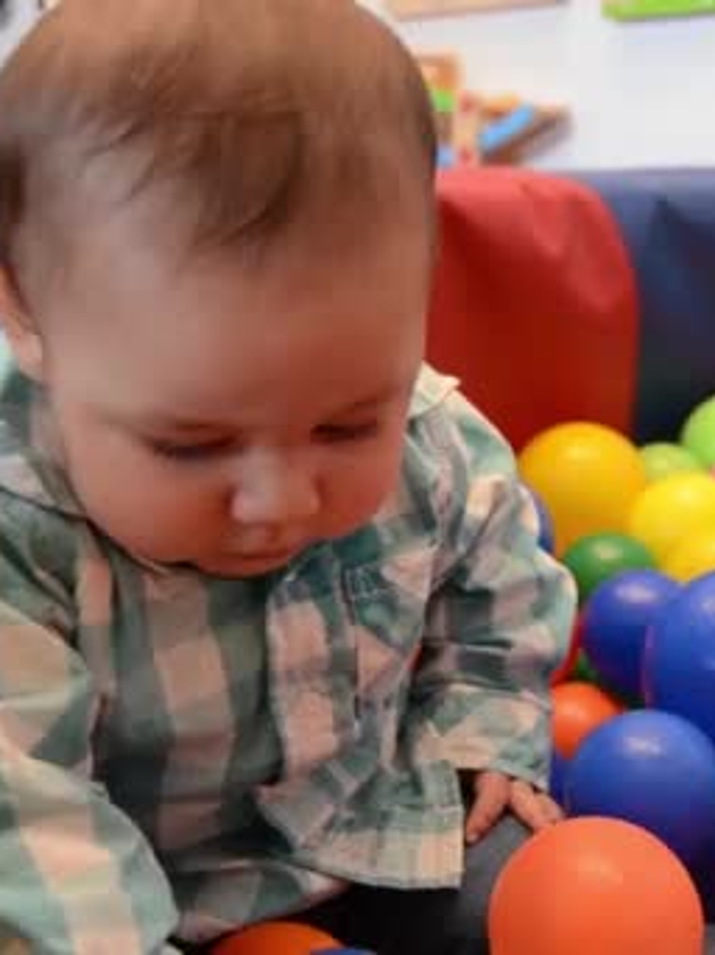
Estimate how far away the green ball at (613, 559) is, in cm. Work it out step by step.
Opposite edges: (576, 584), (649, 549)
Physical size: about 6.8 cm
Apparent size = sqrt((649 - 576)^2 + (584 - 549)^2) = 81 px
Focal length: about 1540 px
Depth = focal length * physical size / apparent size = 1540 * 6.8 / 81 = 129.3 cm
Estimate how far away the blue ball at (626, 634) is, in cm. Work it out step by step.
Opposite edges: (654, 569), (612, 693)
Physical size: about 10.0 cm
Apparent size = sqrt((654 - 612)^2 + (693 - 569)^2) = 131 px
Depth = focal length * physical size / apparent size = 1540 * 10.0 / 131 = 117.6 cm
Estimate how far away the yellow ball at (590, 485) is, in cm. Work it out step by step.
Opposite edges: (567, 422), (609, 531)
Physical size: about 10.6 cm
Apparent size = sqrt((609 - 567)^2 + (531 - 422)^2) = 117 px
Depth = focal length * physical size / apparent size = 1540 * 10.6 / 117 = 139.5 cm
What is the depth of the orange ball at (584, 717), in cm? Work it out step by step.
Opposite edges: (568, 681), (568, 759)
Physical size: about 5.7 cm
Apparent size = 759 - 681 = 78 px
Depth = focal length * physical size / apparent size = 1540 * 5.7 / 78 = 112.5 cm
